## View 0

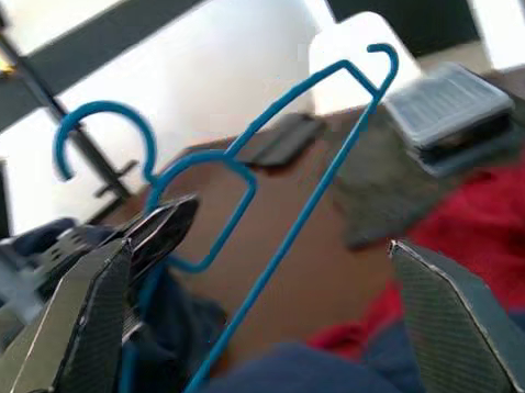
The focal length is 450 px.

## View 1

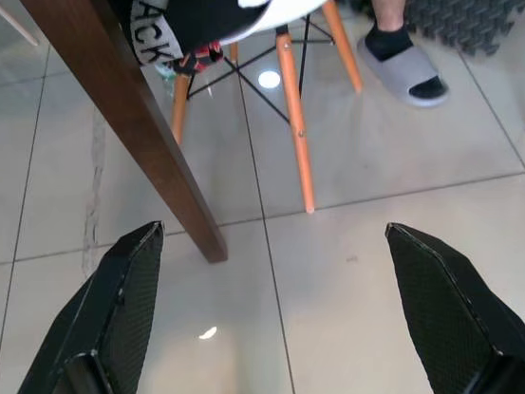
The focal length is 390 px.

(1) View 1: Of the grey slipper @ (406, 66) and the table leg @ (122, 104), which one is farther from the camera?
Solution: The grey slipper
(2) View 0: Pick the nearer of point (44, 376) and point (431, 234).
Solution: Point (44, 376)
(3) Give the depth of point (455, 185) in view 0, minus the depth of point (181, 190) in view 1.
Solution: -9.3 centimetres
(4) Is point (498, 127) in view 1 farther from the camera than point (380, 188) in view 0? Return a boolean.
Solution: True
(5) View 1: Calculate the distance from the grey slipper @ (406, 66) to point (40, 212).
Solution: 94.2 centimetres
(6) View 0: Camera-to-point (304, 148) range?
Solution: 65.8 centimetres
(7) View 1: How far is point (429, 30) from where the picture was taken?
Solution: 100.3 centimetres
